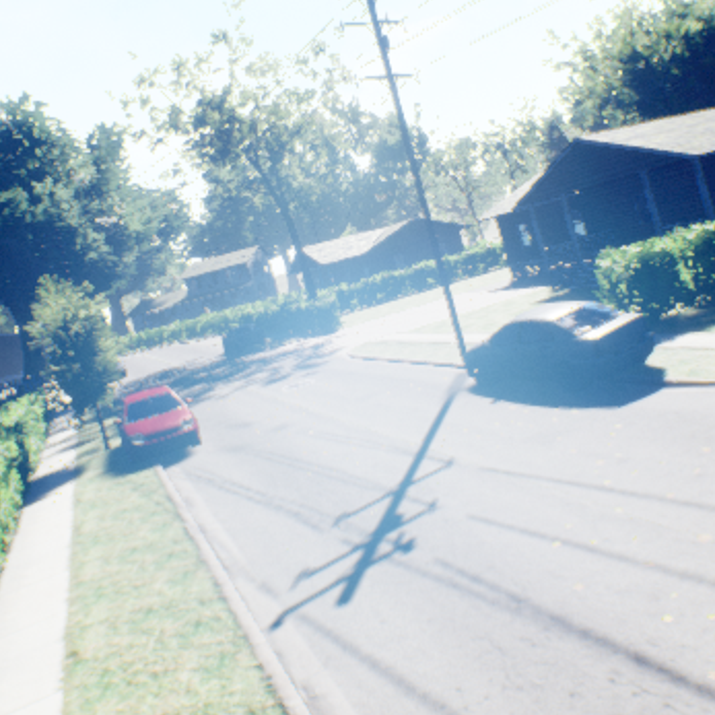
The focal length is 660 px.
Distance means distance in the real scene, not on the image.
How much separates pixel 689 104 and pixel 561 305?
2112 inches

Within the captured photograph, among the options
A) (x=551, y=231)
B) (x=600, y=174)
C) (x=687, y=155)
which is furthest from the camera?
(x=551, y=231)

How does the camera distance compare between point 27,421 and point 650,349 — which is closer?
point 650,349

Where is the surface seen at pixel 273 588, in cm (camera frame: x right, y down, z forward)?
(-110, 288, 922)

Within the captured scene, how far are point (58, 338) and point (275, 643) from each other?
15711mm

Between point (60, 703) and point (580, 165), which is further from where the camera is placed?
point (580, 165)

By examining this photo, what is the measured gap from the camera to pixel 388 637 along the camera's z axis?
7.41 m

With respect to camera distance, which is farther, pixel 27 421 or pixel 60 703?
pixel 27 421

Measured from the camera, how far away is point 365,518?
10662 mm

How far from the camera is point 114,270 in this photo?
232 ft

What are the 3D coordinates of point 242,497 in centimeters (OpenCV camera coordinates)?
(-222, 255, 1333)

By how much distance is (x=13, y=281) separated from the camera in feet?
193

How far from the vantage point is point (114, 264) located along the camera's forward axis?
225 ft

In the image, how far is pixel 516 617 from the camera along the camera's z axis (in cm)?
713

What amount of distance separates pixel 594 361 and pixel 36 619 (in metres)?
10.5

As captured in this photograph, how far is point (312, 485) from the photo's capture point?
12.9 meters

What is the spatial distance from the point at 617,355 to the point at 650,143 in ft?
53.5

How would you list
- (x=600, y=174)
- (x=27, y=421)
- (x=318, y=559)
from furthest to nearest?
(x=600, y=174) → (x=27, y=421) → (x=318, y=559)

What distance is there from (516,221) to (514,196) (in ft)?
8.48

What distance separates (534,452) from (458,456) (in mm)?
1426

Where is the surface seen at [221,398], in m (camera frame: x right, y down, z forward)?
(-5.32, 1.39, 26.37)

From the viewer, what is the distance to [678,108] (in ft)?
188

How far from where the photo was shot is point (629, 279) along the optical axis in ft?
59.1
